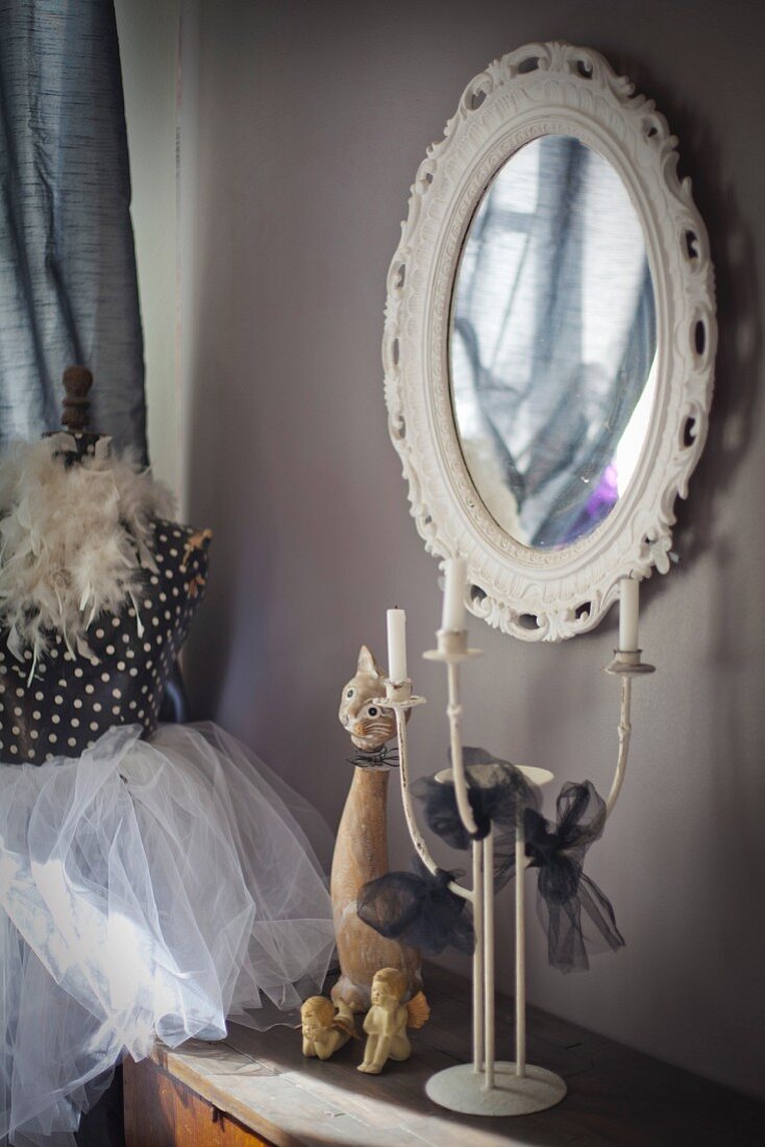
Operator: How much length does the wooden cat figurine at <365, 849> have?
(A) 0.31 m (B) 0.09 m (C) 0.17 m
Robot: (A)
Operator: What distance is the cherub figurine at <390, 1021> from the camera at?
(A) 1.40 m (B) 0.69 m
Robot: (A)
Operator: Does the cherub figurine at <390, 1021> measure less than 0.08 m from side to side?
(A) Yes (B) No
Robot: (A)
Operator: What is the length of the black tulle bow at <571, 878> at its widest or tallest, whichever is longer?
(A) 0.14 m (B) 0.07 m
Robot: (A)
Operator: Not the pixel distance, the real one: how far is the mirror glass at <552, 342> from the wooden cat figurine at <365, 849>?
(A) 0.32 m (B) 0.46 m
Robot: (B)
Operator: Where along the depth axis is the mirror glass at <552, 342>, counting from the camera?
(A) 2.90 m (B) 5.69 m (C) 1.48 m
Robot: (C)
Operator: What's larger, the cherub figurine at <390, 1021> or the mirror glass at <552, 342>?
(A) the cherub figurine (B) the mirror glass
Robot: (B)
